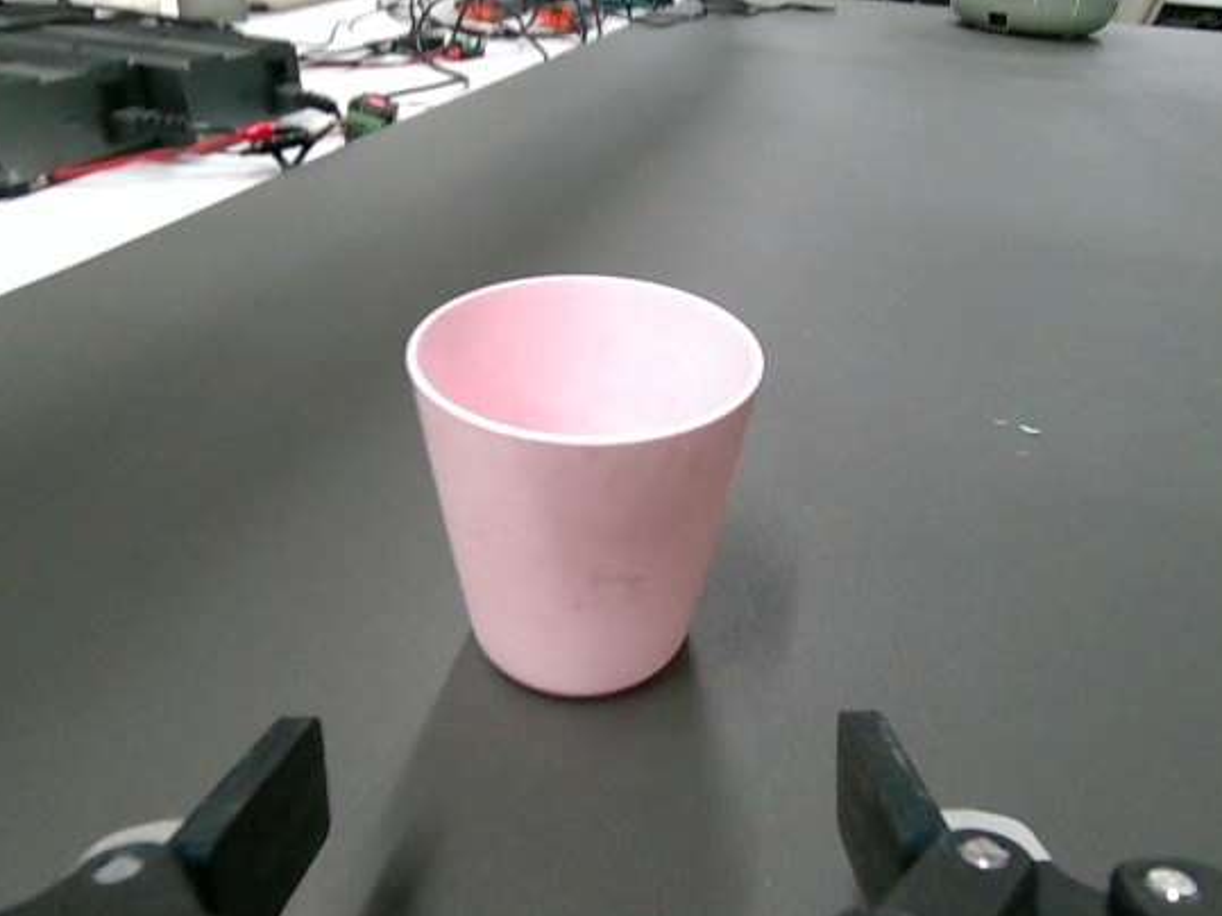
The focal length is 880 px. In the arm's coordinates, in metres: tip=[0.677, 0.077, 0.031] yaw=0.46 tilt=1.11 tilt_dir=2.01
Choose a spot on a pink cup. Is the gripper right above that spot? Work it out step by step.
Pink cup: at (586, 400)
Going straight down, the gripper lands at: (588, 855)
Offset right in the picture ≈ -0.003 m
Offset up in the picture ≈ 0.094 m
Picture right, in the arm's axes = (cos(yaw), sin(yaw)) = (cos(0.46), sin(0.46)) = (0.896, 0.444)
Picture up, in the arm's axes = (-sin(yaw), cos(yaw)) = (-0.444, 0.896)
Move = offset right * picture right + offset up * picture up = -0.003 * (0.896, 0.444) + 0.094 * (-0.444, 0.896) = (-0.044, 0.083) m
Target = tip + move = (0.677, 0.077) + (-0.044, 0.083) = (0.633, 0.160) m
Length of the move = sqrt((-0.044)^2 + 0.083^2) = 0.094 m
Lined up (within 0.02 m)? 0.094 >= 0.02, so no
